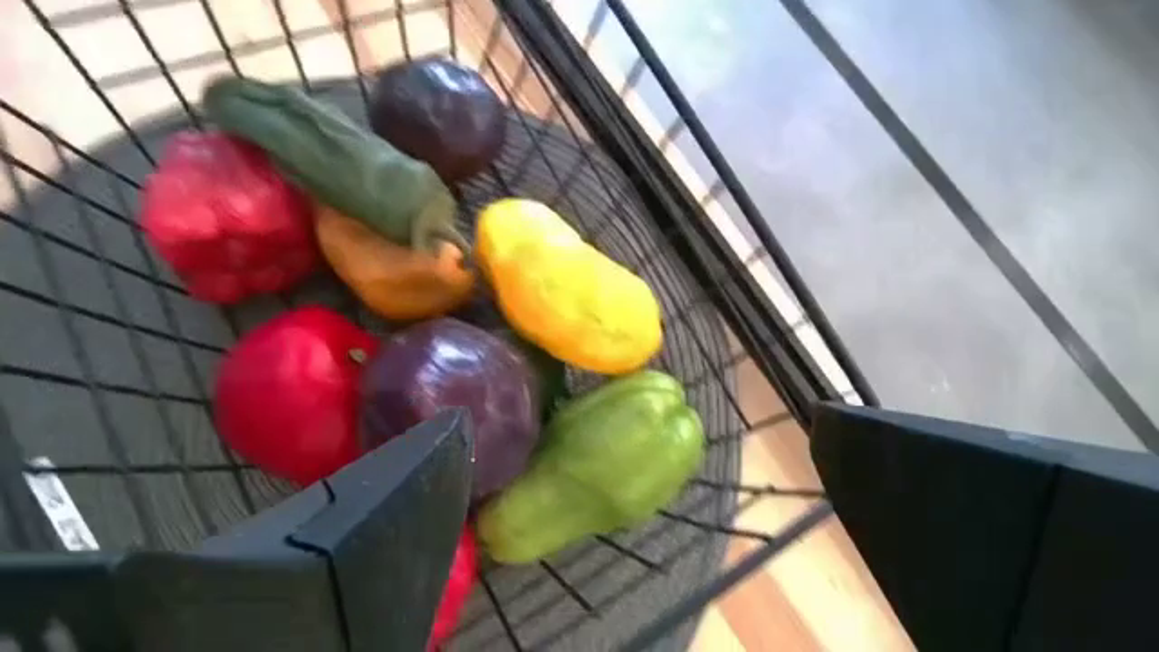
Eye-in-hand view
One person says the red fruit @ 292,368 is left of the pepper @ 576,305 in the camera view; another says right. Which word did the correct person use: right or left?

left

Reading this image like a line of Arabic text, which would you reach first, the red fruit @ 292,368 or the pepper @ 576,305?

the pepper

